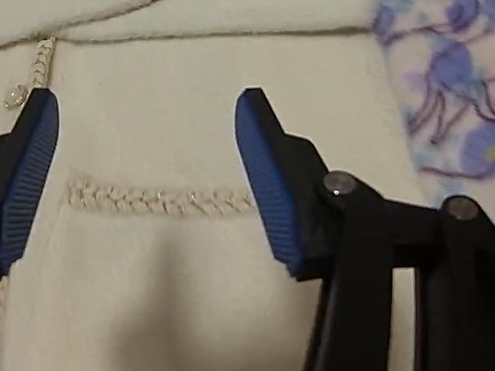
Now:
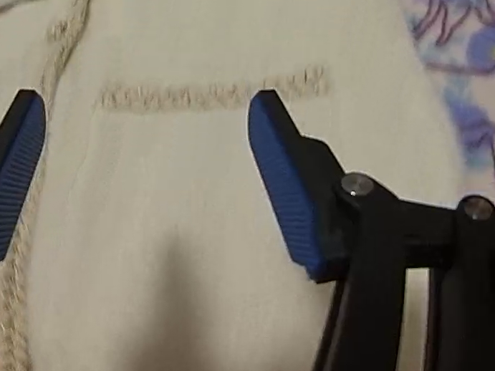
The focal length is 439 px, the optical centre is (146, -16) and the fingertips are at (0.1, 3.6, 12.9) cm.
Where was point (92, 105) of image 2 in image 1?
[57, 199]
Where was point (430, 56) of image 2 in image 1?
[424, 157]
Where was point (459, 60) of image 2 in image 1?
[453, 163]
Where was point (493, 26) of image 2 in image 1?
[490, 122]
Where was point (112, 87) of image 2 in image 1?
[79, 178]
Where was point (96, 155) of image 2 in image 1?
[64, 256]
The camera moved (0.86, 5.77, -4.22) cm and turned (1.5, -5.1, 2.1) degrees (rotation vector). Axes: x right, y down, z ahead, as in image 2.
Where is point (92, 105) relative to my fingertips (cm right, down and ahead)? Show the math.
Same point in image 1: (57, 199)
Lens distortion: too large to triangulate
Estimated depth ~ 27.4 cm
Right of the camera ~ -3.5 cm
Down from the camera ~ 7.8 cm
Offset = (right, down, depth) - fingertips = (-3.5, 7.8, 27.4) - (0.1, 3.6, 12.9) = (-3.6, 4.2, 14.5) cm
Between the fingers? no
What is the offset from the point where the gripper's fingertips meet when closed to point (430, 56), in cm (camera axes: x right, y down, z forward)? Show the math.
Same point in image 1: (424, 157)
Lens distortion: too large to triangulate
Estimated depth ~ 23.6 cm
Right of the camera ~ 18.2 cm
Down from the camera ~ 4.7 cm
Offset = (right, down, depth) - fingertips = (18.2, 4.7, 23.6) - (0.1, 3.6, 12.9) = (18.1, 1.1, 10.7) cm
Between the fingers? no
